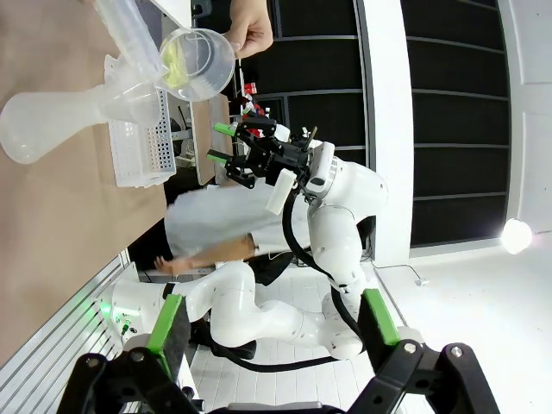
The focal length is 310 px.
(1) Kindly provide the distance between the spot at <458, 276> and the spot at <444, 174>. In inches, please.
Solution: 63.1 inches.
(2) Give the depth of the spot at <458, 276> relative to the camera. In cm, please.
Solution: 380.4 centimeters.
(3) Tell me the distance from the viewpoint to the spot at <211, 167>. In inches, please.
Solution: 78.5 inches.
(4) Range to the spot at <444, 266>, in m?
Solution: 4.122 meters.
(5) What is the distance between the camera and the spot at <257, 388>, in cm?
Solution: 232.9 centimeters.
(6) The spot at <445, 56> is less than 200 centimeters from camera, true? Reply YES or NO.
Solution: NO.
